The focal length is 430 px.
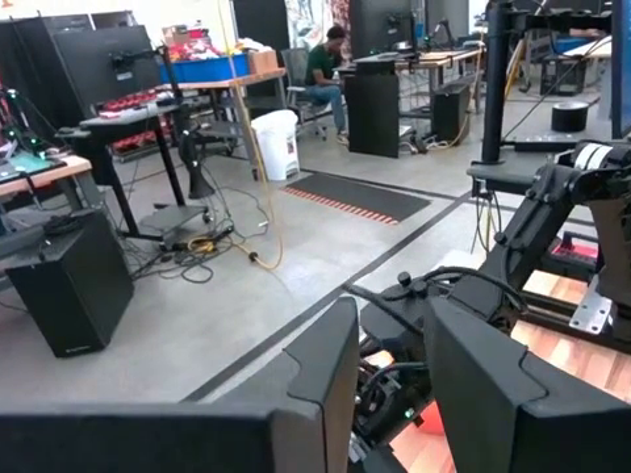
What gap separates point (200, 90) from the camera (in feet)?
14.642

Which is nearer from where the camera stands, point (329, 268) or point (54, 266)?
point (54, 266)

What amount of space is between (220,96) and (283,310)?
3.143 metres

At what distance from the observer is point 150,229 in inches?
132.99

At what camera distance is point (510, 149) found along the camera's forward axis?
4.141 ft

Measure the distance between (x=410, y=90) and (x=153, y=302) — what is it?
430.2 centimetres

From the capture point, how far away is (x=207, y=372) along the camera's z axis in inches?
81.79

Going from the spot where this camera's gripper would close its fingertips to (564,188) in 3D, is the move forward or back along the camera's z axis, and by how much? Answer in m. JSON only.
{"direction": "forward", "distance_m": 0.318}

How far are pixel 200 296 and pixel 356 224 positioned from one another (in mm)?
1271

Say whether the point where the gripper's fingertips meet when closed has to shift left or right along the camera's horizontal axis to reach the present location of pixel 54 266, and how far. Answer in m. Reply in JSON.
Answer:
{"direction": "left", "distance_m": 1.263}

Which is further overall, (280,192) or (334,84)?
(334,84)

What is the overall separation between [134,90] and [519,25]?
9.018 ft

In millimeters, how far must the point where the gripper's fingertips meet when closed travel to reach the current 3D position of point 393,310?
286

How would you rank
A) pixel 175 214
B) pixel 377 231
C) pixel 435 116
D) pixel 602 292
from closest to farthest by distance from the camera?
pixel 602 292 → pixel 377 231 → pixel 175 214 → pixel 435 116

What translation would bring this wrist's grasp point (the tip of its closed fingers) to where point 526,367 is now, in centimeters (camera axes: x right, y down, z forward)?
(1.4, 0.1, -4.2)

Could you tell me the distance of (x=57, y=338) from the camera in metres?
2.319

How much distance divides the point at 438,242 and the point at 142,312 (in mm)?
1920

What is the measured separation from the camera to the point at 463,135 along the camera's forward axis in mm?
4671

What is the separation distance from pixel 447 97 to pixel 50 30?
3464 millimetres

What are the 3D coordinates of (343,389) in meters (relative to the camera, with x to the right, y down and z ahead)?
(0.005, 0.028, 0.077)

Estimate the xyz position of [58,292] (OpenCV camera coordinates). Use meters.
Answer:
(-1.263, 0.277, 2.207)

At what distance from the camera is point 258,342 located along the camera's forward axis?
7.270 feet

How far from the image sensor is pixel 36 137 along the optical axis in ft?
8.493

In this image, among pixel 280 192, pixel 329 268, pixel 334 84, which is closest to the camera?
pixel 329 268

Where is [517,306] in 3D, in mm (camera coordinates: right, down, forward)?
(211, 74, 426)

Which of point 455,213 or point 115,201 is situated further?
point 115,201

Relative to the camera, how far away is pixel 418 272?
2.554m
